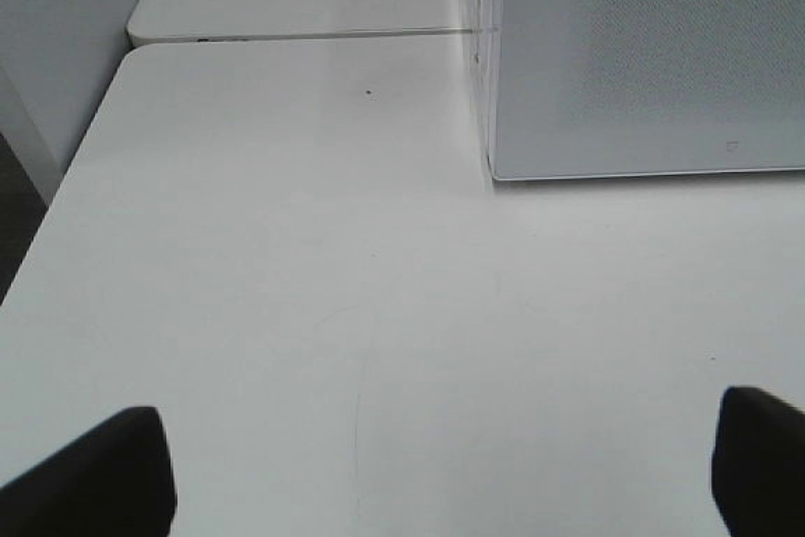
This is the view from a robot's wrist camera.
> How far is it from the fingertips to the microwave at (601, 81) in cm? Return JSON.
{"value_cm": 39.9}
